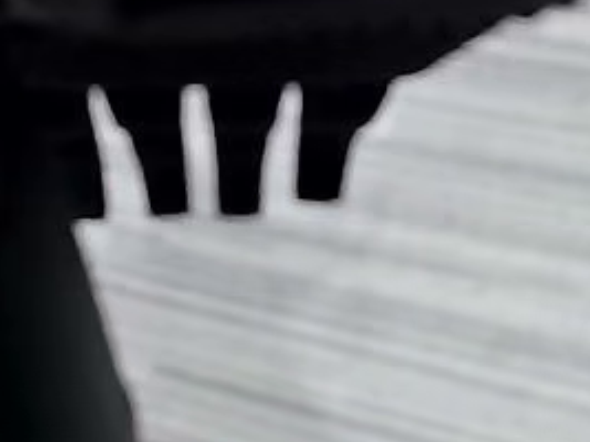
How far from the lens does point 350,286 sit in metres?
0.69

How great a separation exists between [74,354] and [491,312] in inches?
25.26

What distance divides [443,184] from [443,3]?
682mm

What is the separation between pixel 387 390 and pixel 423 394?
0.03 metres

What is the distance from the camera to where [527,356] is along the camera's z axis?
656 millimetres

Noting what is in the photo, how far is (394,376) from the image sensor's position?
25.70 inches

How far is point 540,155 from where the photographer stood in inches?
28.78

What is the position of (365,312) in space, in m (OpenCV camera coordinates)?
(0.069, 0.091, 0.678)

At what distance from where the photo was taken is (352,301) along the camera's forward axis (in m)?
0.68

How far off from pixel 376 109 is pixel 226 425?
55.3 cm

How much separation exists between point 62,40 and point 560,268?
692mm

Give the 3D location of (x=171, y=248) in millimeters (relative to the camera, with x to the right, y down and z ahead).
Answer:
(-136, 29, 712)

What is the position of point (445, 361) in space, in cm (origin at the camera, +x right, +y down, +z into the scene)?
(14.2, 13.4, 65.7)

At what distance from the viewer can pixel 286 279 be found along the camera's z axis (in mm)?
694

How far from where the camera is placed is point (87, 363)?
0.245ft

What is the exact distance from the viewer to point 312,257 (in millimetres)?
702

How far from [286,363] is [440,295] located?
169mm

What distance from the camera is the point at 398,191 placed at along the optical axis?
0.72m
